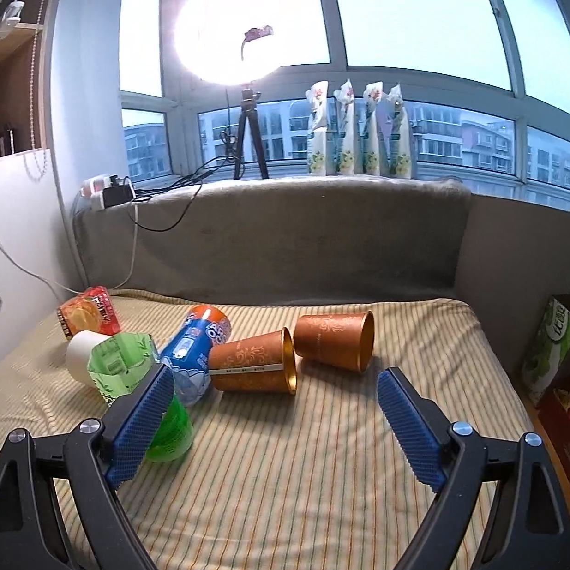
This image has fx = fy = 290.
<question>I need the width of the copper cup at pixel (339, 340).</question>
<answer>Roughly 58 mm.</answer>
